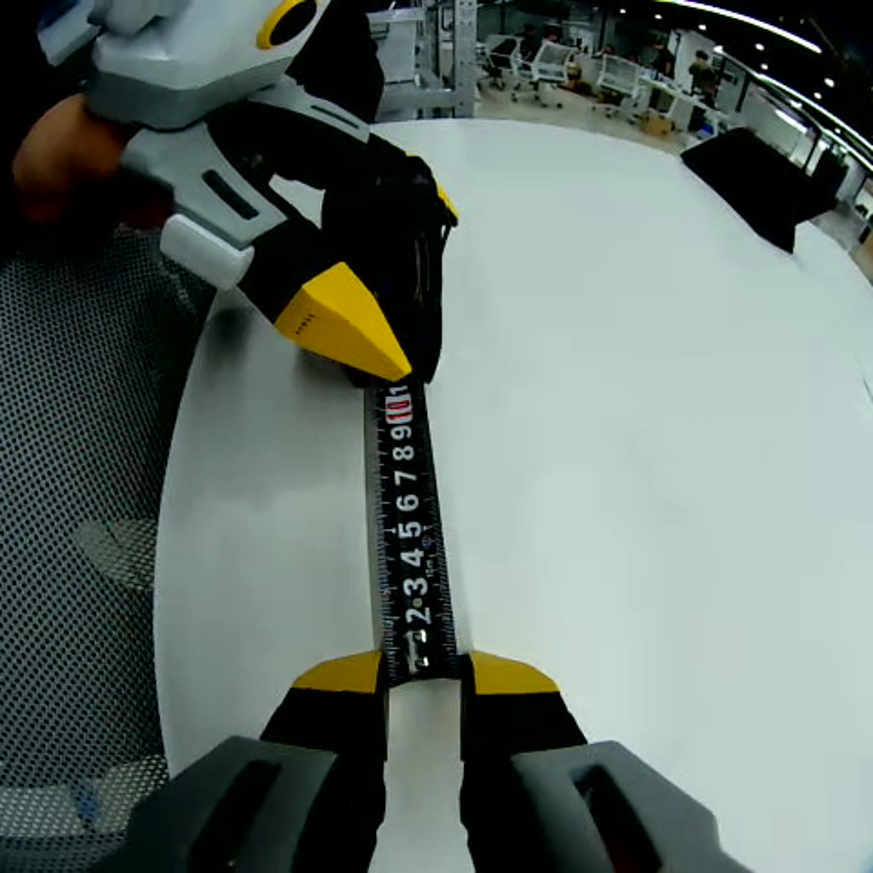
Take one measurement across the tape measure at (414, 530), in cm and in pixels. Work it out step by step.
Physical span ≈ 2.4 cm
Opposite edges: (371, 536), (440, 527)
Apparent span = √((440 − 371)² + (536 − 527)²) = 70 px
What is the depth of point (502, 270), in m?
0.192
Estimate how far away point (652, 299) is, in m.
0.185
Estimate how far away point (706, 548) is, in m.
0.132
